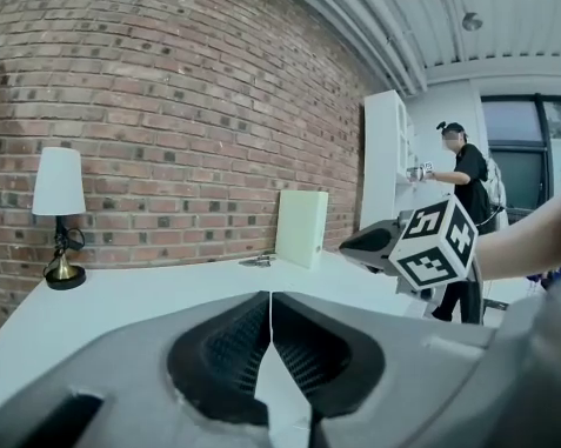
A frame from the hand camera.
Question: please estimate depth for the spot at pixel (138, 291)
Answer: around 41.2 cm

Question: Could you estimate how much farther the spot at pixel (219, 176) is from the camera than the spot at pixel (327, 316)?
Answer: around 59.0 cm

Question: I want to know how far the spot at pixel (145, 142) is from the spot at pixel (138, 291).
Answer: around 47.9 cm

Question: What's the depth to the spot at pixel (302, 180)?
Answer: around 96.8 cm

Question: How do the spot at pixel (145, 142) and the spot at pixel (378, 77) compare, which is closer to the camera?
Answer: the spot at pixel (145, 142)

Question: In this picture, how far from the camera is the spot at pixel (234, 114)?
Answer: around 65.1 cm

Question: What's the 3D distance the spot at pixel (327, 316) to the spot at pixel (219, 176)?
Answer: around 68.8 cm

